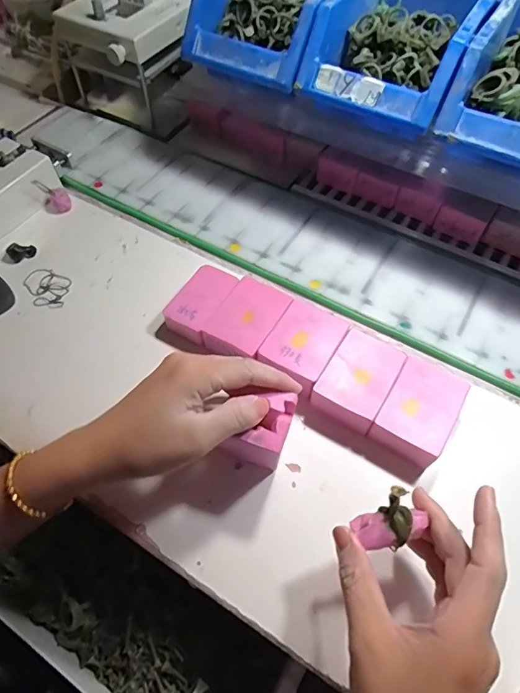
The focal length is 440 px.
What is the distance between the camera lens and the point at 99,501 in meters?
0.339

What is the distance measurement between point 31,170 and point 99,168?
81 mm

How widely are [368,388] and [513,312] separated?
0.600 ft

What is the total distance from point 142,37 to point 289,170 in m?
0.216

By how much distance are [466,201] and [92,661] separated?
54.0cm

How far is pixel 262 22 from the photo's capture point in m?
0.415

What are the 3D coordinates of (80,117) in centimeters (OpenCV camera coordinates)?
(-24.3, -31.2, 59.7)

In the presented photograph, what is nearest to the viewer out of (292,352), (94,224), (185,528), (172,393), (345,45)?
(172,393)

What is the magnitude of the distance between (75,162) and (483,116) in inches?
17.28

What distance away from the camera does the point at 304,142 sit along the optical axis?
1.710 ft

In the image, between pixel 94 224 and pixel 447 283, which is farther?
pixel 94 224

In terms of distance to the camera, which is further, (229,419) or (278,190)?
(278,190)

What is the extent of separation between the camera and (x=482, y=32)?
1.103ft

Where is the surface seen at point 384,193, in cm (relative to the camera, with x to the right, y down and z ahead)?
(13.8, -17.0, 48.8)

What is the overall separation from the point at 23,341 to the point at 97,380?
0.087m

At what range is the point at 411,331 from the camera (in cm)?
40.6

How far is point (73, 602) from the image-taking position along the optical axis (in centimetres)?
36.9

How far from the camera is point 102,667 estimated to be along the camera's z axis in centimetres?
34.8

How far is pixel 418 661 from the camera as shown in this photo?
8.61 inches

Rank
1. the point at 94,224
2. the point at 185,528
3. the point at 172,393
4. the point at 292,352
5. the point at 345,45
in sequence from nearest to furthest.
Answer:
the point at 172,393 → the point at 185,528 → the point at 292,352 → the point at 345,45 → the point at 94,224

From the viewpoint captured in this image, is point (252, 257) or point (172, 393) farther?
point (252, 257)

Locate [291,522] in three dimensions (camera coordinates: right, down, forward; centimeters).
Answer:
(2.4, 13.1, 32.8)

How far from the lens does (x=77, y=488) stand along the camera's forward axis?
266 mm
